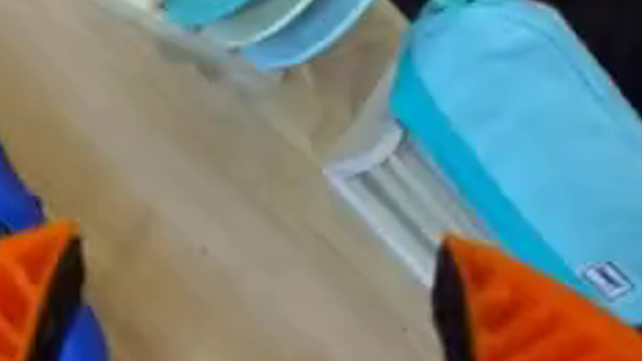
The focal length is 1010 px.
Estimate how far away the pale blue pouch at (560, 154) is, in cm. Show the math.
Actual span ≈ 10.3 cm
Edges: (479, 224), (626, 99)
Span in pixels = √((626 − 479)² + (224 − 99)²) = 193 px
Distance = focal length × actual span / span in pixels = 1010 × 10.3 / 193 = 53.9 cm
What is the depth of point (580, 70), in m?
0.516
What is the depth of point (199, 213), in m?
0.548
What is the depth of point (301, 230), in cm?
58.4
